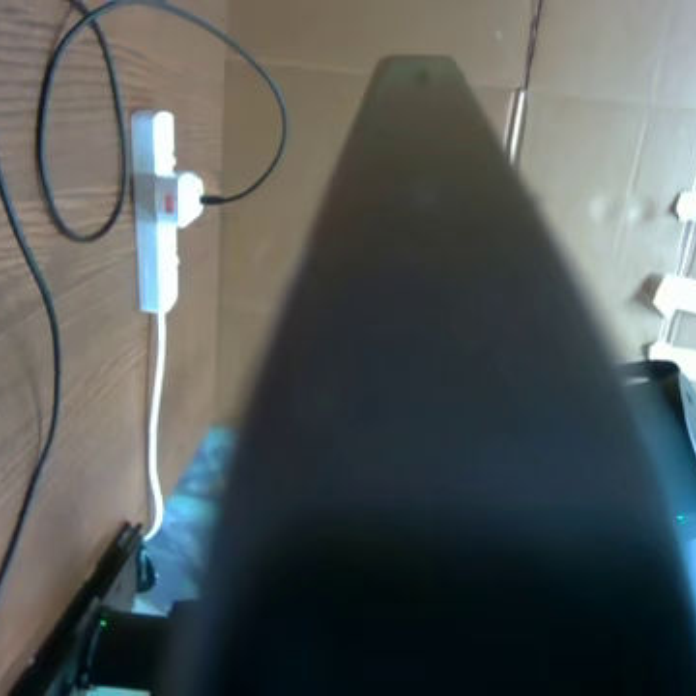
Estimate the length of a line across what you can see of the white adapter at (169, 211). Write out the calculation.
Physical size ≈ 20.1 cm
Endpoints: (164, 113), (174, 302)
Size in pixels = √((174 - 164)² + (302 - 113)²) = 189 px
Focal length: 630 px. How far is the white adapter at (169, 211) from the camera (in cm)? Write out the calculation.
Distance from the camera = focal length × physical size / size in pixels = 630 × 20.1 / 189 = 67.0 cm
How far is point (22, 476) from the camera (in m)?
0.47
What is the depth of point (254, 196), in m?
1.00
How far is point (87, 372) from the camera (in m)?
0.56
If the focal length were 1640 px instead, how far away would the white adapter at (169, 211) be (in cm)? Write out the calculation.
Distance from the camera = focal length × physical size / size in pixels = 1640 × 20.1 / 189 = 174.4 cm
